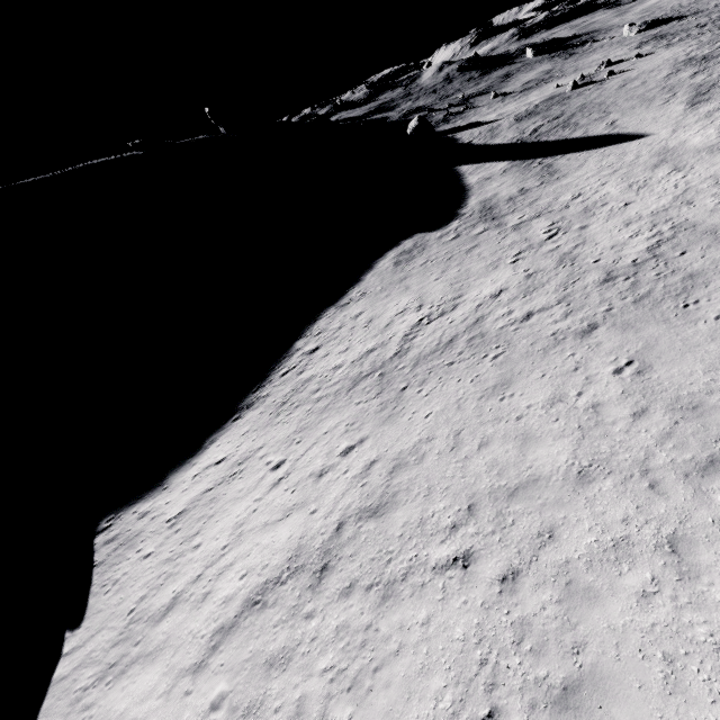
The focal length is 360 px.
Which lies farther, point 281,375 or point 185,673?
point 281,375

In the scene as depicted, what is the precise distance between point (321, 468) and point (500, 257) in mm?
16612

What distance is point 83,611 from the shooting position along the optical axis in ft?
43.4

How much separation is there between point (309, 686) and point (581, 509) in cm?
743

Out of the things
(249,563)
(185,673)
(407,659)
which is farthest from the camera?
(249,563)

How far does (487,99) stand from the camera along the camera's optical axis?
254 ft

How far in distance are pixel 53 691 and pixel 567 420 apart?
17.6m

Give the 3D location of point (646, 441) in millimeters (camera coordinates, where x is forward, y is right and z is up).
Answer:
(9125, 7257, -2067)

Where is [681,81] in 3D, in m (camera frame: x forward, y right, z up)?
(34.22, 30.53, 26.47)

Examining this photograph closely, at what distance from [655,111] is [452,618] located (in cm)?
4328

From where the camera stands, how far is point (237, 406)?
21.1 metres

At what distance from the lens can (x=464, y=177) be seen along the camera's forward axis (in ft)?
133

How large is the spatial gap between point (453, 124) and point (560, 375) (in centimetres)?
7505

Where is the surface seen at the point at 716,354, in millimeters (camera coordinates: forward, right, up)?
(10305, 10192, 145)

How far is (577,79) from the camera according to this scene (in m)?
58.1

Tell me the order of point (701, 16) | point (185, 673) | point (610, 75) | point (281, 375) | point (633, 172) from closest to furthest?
point (185, 673) → point (281, 375) → point (633, 172) → point (610, 75) → point (701, 16)

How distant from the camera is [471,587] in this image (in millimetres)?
8172

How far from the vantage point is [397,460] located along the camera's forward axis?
40.8 ft

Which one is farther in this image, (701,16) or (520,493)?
(701,16)

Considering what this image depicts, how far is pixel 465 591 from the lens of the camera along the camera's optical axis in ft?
26.8

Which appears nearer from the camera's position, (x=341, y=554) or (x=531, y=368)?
(x=341, y=554)

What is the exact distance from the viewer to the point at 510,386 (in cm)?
1281

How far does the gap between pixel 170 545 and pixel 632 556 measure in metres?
15.2
